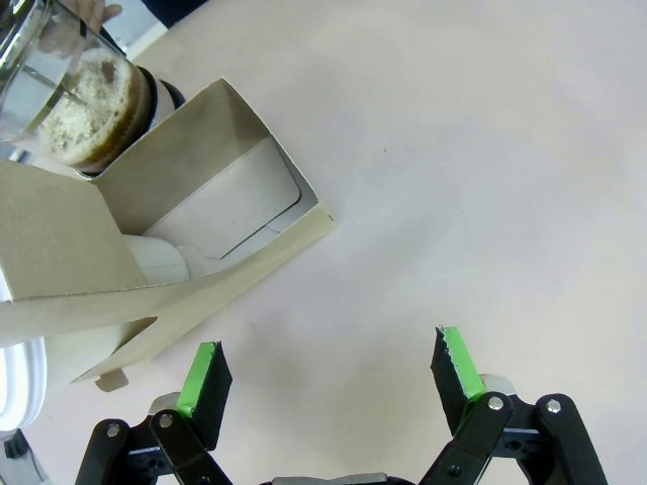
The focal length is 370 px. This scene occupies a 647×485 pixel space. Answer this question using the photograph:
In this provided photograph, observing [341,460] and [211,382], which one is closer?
[211,382]

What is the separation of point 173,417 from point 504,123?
0.266 metres

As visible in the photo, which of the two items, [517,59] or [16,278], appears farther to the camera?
[517,59]

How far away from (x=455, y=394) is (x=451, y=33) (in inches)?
10.44

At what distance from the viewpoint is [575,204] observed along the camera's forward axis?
22.2 centimetres

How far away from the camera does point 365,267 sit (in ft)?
0.792

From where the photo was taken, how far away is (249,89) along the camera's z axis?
26.5 cm

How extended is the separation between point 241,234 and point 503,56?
9.74 inches

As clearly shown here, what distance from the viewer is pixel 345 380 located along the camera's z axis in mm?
237

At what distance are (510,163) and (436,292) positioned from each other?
0.107 metres

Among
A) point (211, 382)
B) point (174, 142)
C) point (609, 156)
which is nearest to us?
point (211, 382)

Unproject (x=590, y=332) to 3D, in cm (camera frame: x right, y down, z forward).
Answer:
(19.6, 6.2, 21.3)

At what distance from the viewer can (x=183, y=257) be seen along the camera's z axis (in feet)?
0.845

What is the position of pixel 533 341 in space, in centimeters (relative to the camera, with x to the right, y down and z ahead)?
(14.6, 6.5, 22.0)

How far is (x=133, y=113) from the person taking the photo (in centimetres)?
19.7

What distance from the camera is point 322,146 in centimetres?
25.3

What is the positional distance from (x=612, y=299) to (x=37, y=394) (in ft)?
1.125

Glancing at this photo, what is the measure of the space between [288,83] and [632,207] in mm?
290

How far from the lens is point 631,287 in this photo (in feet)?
0.688

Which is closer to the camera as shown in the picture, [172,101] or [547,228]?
[547,228]

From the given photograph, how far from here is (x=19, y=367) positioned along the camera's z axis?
3.69 inches

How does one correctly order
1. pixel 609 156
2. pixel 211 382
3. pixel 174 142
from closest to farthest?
pixel 211 382
pixel 174 142
pixel 609 156

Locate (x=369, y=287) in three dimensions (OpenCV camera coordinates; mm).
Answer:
(31, 26, 240)
